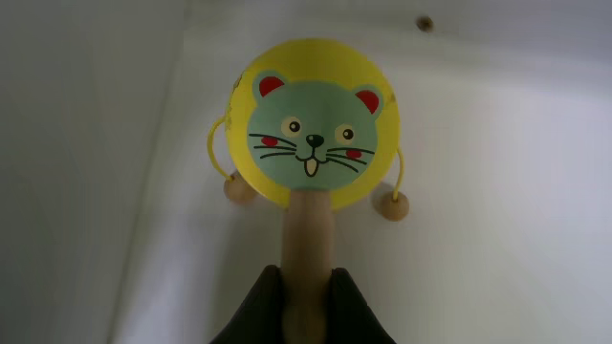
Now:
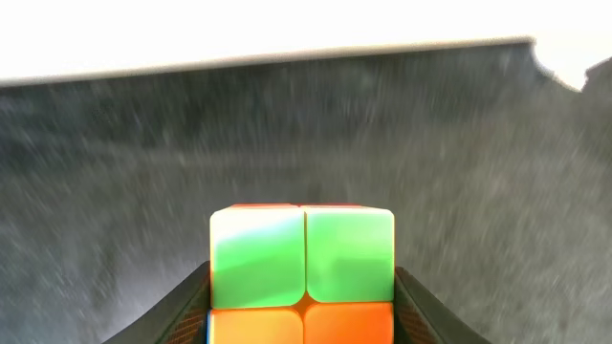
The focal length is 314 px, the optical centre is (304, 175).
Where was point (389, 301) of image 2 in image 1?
moved
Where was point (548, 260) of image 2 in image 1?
out of view
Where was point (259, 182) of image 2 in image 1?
out of view
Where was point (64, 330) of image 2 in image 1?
out of view
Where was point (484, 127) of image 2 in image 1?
out of view
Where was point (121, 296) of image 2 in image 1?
out of view
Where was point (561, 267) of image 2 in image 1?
out of view
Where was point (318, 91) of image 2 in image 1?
out of view
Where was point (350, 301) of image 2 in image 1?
moved
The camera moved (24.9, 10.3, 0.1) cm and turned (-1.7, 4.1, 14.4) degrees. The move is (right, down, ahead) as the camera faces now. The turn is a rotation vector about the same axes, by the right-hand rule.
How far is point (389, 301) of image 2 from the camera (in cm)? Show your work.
Same point in image 1: it moved, so can't triangulate
Estimated depth ~ 8.6 cm
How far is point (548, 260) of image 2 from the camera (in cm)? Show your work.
Same point in image 1: out of view, so can't triangulate
Estimated depth ~ 22.9 cm
